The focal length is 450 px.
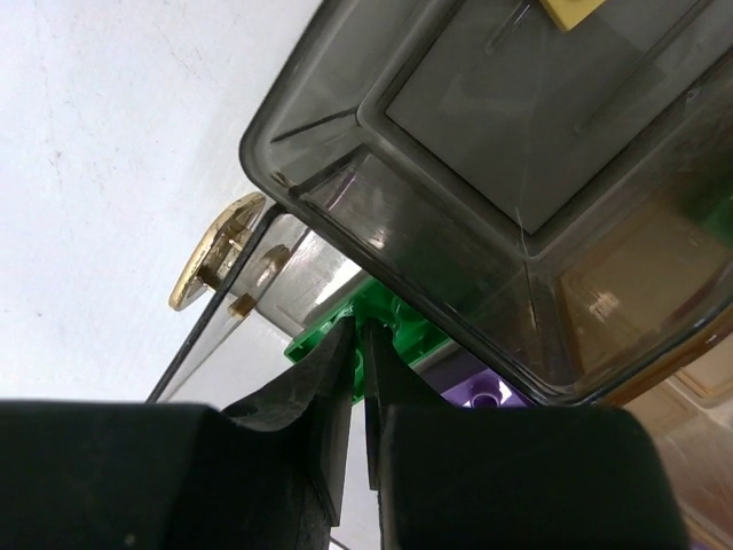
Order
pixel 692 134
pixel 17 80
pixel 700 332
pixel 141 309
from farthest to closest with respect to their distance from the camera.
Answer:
pixel 141 309, pixel 17 80, pixel 692 134, pixel 700 332

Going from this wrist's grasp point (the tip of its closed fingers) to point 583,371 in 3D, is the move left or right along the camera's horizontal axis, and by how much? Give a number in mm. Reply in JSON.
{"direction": "right", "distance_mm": 47}

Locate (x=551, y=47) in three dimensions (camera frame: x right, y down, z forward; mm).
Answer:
(46, -59, 117)

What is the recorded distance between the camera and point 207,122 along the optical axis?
14.6 centimetres

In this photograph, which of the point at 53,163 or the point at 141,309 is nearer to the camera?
the point at 53,163

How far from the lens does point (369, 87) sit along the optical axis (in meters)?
0.127

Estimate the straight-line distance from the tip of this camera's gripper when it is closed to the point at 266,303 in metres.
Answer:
0.042

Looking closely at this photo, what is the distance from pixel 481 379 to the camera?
0.138m

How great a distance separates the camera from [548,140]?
0.419ft

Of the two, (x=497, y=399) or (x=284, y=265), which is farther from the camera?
(x=284, y=265)

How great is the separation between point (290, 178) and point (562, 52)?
0.085 m

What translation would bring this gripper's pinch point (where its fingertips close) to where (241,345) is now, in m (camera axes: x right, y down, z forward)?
(-0.049, 0.011, 0.033)

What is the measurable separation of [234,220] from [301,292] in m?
0.057

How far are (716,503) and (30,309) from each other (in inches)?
11.14

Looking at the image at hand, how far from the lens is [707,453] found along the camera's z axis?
14.7 centimetres

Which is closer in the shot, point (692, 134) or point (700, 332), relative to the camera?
point (700, 332)

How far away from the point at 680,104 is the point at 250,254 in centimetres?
11.7

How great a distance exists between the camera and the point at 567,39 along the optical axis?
0.116 metres

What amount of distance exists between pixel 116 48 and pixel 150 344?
11.5cm

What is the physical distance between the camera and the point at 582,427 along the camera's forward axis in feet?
0.107

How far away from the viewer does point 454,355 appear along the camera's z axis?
0.479 feet

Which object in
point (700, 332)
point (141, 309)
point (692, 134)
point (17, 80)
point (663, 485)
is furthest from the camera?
point (141, 309)

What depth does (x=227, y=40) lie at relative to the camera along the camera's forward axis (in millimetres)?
134

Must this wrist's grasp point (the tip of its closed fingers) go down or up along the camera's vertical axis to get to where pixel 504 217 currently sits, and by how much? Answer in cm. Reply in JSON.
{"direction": "up", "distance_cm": 3.6}

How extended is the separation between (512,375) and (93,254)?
0.171 m

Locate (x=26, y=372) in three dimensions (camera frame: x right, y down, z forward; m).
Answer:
(-0.172, 0.050, 0.219)

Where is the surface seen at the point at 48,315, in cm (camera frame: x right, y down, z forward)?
(-14.7, 2.0, 19.9)
